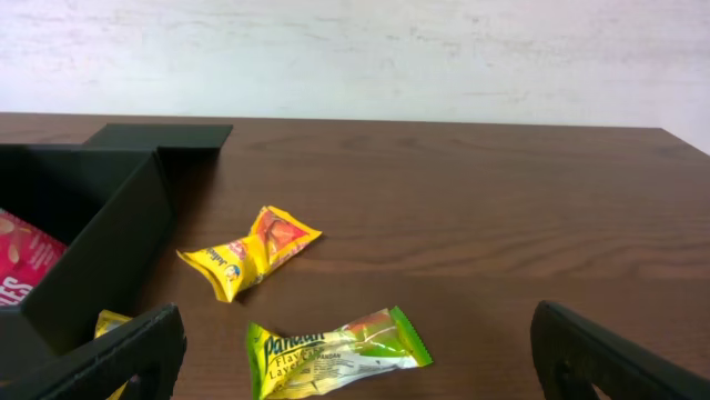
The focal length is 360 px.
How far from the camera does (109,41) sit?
55.6 cm

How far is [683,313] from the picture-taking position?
0.977 feet

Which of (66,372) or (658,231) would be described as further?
(658,231)

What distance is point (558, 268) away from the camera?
0.337m

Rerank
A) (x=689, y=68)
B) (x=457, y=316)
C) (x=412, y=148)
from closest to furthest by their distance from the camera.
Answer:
1. (x=457, y=316)
2. (x=412, y=148)
3. (x=689, y=68)

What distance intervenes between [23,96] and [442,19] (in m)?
0.700

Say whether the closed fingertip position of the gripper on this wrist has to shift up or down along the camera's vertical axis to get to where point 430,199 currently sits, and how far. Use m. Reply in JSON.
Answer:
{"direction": "up", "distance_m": 0.034}

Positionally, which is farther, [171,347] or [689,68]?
[689,68]

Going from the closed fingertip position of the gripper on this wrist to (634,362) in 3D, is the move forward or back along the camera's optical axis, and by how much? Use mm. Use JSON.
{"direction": "back", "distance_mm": 32}

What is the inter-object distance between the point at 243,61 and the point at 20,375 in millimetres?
479

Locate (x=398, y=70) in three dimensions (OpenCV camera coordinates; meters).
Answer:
(0.075, -0.204, 0.574)

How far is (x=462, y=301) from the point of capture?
0.303 m

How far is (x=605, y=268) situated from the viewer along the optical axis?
1.112ft

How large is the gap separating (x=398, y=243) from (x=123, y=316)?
0.784 ft

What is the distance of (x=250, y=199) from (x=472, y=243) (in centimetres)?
24.8

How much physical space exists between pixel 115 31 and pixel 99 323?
49.5 cm

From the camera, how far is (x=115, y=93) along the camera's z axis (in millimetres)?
602

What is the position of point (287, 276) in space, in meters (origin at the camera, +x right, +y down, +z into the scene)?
(-0.057, 0.069, 0.321)

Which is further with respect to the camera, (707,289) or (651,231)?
(651,231)

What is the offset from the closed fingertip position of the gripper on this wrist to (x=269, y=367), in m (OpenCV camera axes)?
(-0.050, 0.067, 0.122)

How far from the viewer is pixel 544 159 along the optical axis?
0.512m

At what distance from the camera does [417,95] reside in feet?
1.953

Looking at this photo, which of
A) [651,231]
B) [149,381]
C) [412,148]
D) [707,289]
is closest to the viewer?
[149,381]

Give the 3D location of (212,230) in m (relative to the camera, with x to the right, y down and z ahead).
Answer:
(-0.143, 0.033, 0.370)

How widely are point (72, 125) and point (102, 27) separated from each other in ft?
0.520

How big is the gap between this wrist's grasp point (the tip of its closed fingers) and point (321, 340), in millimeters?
169

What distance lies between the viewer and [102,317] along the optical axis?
0.249 metres
